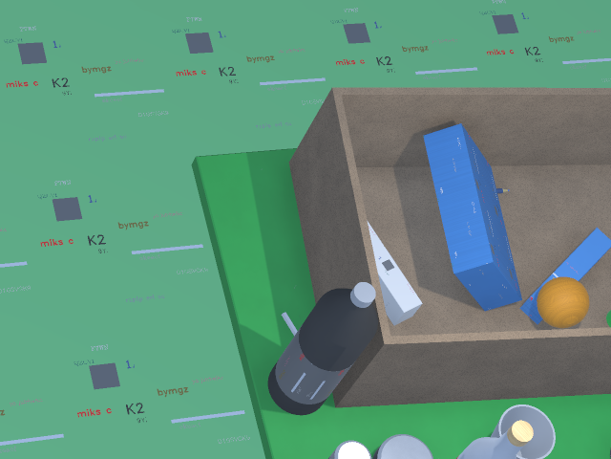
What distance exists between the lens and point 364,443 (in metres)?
3.002

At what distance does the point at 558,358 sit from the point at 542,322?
0.196 m

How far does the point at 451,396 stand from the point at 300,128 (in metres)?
1.257

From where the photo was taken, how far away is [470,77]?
4.391m

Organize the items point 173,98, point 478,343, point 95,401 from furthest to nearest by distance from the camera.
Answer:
point 173,98
point 95,401
point 478,343

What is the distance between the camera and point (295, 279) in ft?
10.150

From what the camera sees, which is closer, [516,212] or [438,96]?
[438,96]

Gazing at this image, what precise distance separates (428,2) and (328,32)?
250 mm

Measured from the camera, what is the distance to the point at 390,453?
9.734 ft

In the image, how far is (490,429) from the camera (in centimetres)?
307.2

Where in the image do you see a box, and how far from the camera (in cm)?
(472,218), 303.4 cm

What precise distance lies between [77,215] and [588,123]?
1154mm

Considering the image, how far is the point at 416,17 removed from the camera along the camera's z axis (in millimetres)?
4424

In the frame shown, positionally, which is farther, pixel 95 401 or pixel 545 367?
pixel 95 401

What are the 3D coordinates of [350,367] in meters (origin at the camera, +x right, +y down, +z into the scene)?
(0.063, 0.193, 2.952)

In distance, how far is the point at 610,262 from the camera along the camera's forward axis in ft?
10.722

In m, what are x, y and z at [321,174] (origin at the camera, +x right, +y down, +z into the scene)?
(0.023, -0.079, 3.051)

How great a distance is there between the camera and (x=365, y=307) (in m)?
2.758
